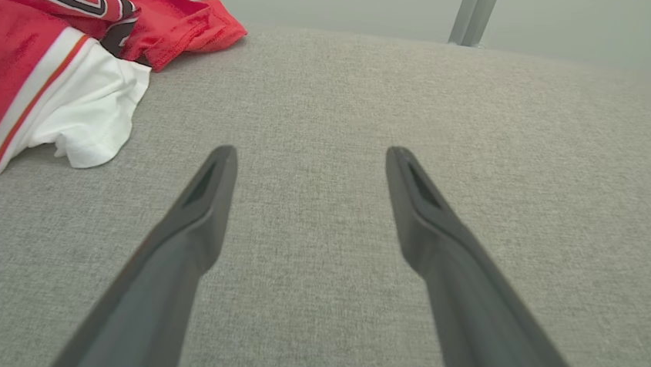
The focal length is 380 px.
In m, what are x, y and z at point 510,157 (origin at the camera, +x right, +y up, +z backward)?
(0.125, 0.018, -0.261)

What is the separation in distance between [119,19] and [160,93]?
0.067 m

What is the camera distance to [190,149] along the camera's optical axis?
227mm

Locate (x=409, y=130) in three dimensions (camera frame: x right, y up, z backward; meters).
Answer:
(0.059, 0.038, -0.268)

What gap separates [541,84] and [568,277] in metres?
0.219

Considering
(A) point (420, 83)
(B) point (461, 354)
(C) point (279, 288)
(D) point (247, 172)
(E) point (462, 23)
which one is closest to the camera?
(B) point (461, 354)

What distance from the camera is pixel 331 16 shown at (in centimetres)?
70.8

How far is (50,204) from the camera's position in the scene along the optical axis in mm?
188

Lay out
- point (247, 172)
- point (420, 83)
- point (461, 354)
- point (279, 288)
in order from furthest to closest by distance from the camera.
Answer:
1. point (420, 83)
2. point (247, 172)
3. point (279, 288)
4. point (461, 354)

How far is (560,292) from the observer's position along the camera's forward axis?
0.643 ft

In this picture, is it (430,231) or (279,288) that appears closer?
(430,231)

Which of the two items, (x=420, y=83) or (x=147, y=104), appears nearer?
(x=147, y=104)

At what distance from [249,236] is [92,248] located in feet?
0.248

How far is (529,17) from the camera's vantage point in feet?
2.412

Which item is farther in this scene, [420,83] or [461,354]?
[420,83]

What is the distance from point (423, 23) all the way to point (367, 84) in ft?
1.693

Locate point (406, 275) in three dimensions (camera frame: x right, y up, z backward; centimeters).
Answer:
(3.9, -4.4, -19.0)

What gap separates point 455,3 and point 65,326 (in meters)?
0.782

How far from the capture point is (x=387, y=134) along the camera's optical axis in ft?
0.860

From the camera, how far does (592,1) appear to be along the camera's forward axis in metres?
0.714

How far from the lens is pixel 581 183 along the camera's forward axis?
251 mm

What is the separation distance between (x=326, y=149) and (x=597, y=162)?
0.627 ft

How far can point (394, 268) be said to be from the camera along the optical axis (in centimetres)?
19.2
